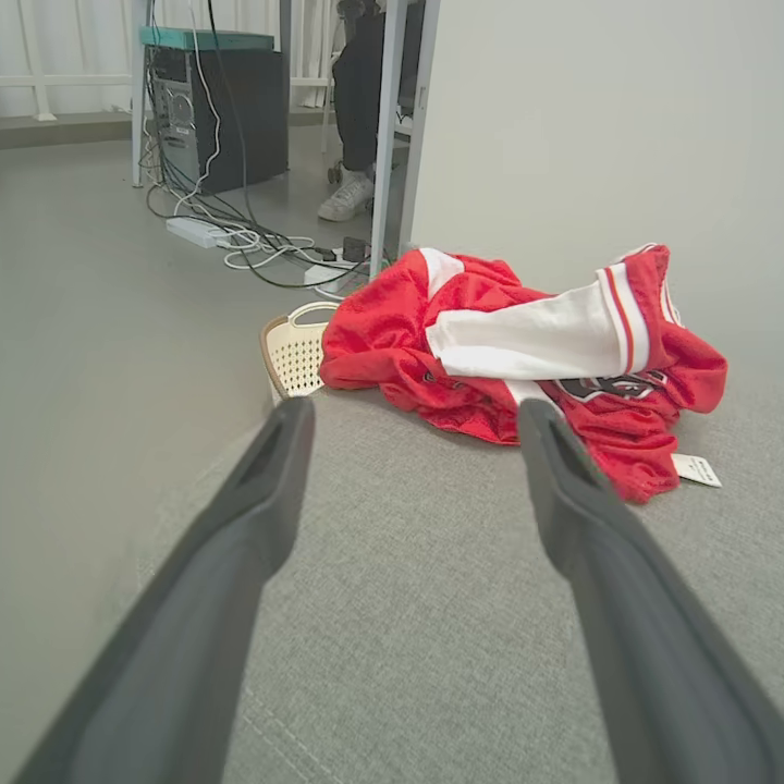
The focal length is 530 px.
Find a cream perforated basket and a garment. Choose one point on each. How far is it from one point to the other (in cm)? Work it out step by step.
Cream perforated basket: pixel (290, 341), depth ≈ 88.1 cm
Garment: pixel (464, 341), depth ≈ 33.8 cm
Difference in the image plane ≈ 25.7 cm
Depth difference = 88.1 − 33.8 = 54.3 cm
Straight-line distance = √(difference in the image plane² + depth difference²) = √(25.7² + 54.3²) = 60.1 cm
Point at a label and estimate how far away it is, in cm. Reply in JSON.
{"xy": [691, 466], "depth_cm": 33.7}
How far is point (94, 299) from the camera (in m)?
1.31
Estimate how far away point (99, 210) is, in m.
1.83
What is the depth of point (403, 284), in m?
0.39
